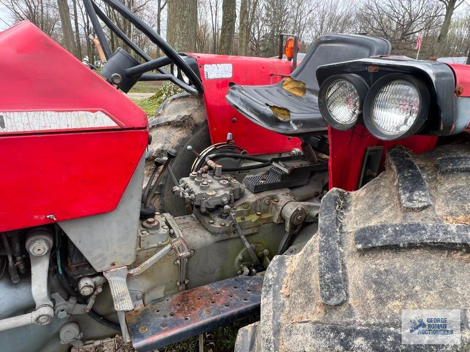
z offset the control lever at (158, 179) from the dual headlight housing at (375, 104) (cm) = 30
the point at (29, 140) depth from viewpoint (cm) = 102
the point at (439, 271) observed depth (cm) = 90
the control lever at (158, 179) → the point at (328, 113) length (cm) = 53
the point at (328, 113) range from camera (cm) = 116
